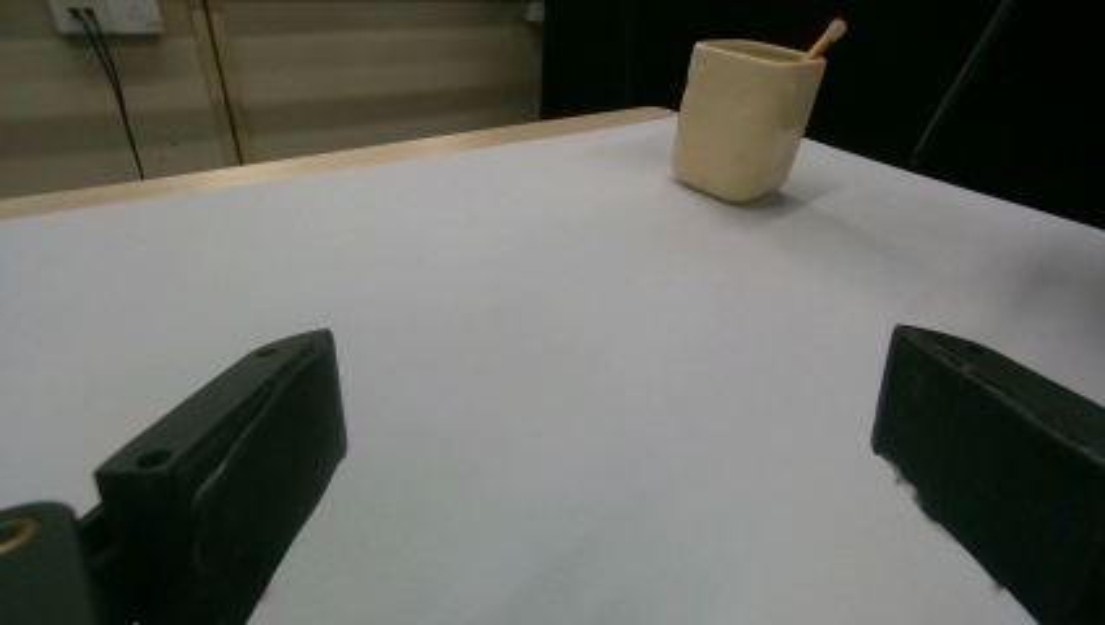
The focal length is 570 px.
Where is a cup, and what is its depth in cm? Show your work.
Position in the image: (754, 84)
Edges: (682, 106), (801, 136)
Apparent size = √((801 - 682)² + (136 - 106)²) = 123 px
Actual size ≈ 9.6 cm
Depth = focal length × actual size / apparent size = 570 × 9.6 / 123 = 44.5 cm
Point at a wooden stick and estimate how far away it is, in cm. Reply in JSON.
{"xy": [830, 37], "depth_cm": 42.0}
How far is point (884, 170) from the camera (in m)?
0.576
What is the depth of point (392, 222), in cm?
37.9
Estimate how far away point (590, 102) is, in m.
1.444
